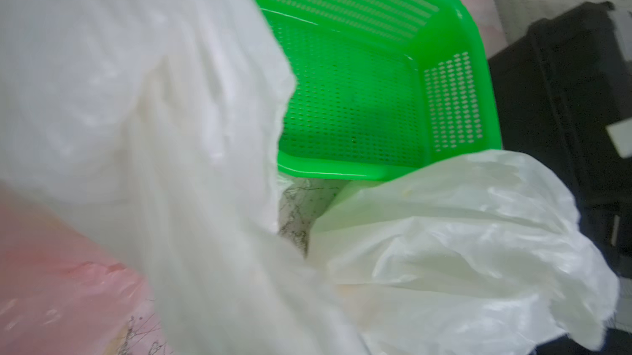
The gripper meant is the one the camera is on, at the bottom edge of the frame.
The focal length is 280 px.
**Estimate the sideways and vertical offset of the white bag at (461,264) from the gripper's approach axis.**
11.3 centimetres right, 4.9 centimetres down

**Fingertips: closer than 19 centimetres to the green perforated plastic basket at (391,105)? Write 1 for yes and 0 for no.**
0

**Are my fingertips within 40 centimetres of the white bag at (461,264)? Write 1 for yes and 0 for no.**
1

